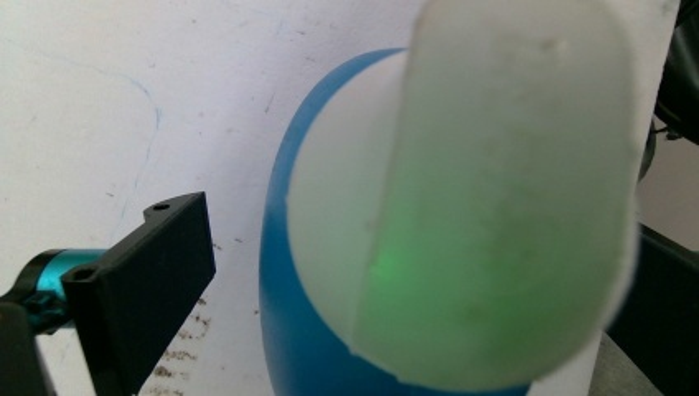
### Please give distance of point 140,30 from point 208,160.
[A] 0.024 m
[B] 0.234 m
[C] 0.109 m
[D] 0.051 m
C

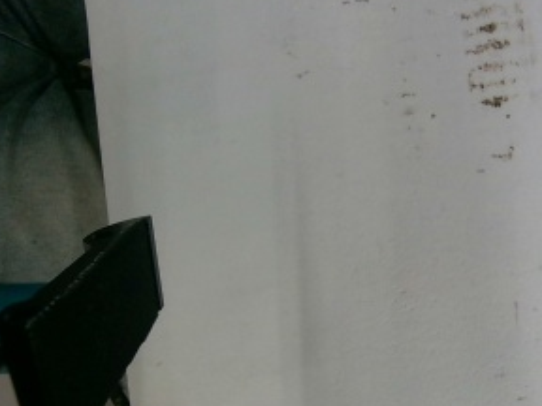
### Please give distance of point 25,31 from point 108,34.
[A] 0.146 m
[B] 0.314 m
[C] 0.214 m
A

